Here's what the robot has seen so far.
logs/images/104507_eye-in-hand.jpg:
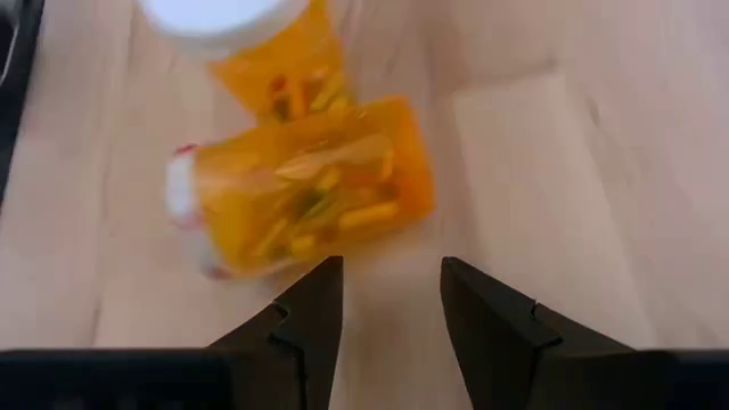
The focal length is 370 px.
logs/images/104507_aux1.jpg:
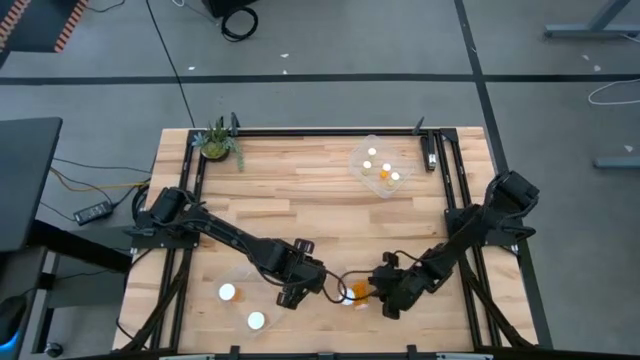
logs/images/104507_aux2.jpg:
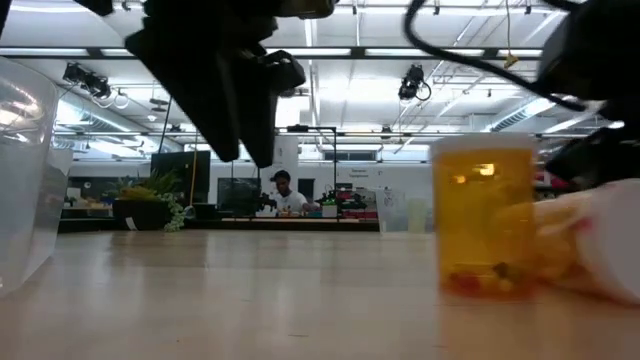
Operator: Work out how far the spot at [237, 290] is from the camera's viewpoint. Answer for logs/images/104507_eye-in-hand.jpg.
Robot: 126 mm or so.
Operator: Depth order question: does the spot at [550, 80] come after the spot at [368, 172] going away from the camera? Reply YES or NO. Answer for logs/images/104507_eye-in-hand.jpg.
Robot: YES.
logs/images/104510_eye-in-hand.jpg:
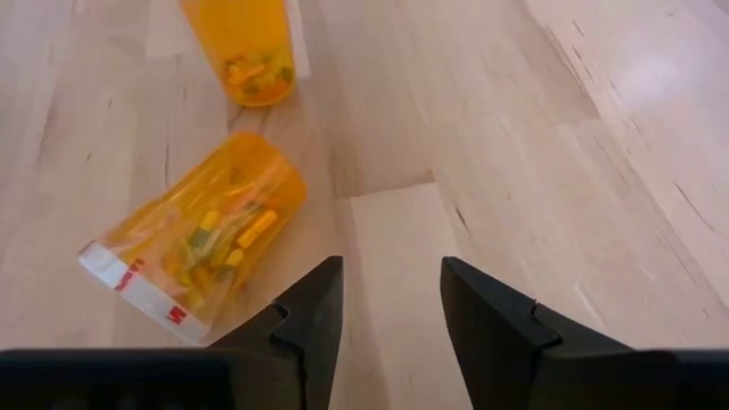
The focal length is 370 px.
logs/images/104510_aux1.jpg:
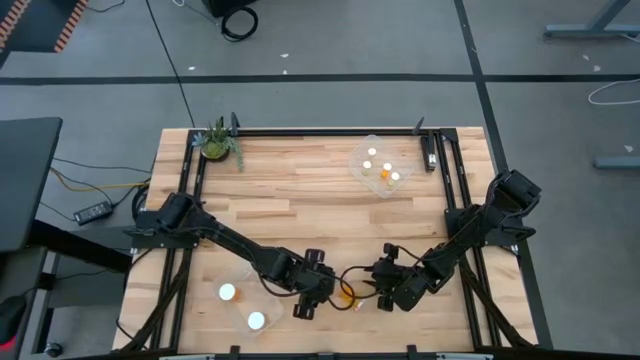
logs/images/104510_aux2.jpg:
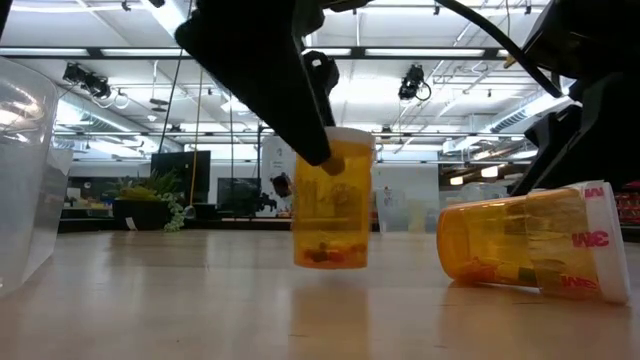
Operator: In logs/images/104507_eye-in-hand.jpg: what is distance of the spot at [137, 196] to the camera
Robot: 146 mm.
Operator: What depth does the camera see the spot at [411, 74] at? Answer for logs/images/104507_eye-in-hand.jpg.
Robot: Its depth is about 140 mm.
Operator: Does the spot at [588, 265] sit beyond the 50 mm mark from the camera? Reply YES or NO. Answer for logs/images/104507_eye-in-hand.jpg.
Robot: YES.
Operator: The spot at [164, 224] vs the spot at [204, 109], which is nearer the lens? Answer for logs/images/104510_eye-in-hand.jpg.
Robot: Pretty sure it's the spot at [164, 224].
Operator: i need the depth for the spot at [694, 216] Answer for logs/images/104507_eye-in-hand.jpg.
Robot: Estimated at 107 mm.
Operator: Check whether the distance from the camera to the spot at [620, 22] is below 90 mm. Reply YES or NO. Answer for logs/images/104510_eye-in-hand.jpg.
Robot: NO.
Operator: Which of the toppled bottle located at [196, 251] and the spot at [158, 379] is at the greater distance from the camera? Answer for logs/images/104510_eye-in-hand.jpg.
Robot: the toppled bottle located at [196, 251]
